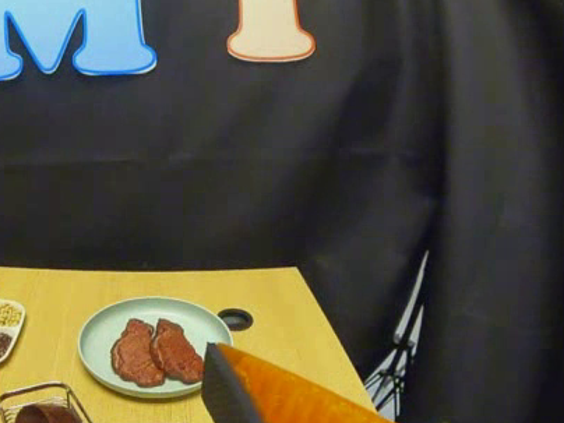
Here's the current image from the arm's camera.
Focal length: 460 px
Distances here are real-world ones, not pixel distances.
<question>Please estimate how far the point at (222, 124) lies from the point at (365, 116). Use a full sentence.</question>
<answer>The Euclidean distance from the point at (222, 124) to the point at (365, 116) measures 28.0 cm.</answer>
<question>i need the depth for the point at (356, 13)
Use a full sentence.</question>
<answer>Relative to the camera, the point at (356, 13) sits at a depth of 78.4 cm.</answer>
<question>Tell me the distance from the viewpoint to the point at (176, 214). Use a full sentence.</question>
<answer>Looking through the camera, the point at (176, 214) is about 80.0 cm away.</answer>
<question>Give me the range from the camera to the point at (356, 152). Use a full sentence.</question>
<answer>Looking through the camera, the point at (356, 152) is about 85.2 cm away.</answer>
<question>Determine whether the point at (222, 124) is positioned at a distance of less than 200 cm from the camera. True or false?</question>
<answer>true</answer>
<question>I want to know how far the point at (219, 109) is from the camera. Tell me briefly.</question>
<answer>The depth of the point at (219, 109) is 75.1 cm.</answer>
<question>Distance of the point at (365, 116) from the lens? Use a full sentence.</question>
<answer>The camera sees the point at (365, 116) at a depth of 84.1 cm.</answer>
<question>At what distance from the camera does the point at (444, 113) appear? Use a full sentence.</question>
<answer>The estimated depth of the point at (444, 113) from the camera is 82.1 cm.</answer>
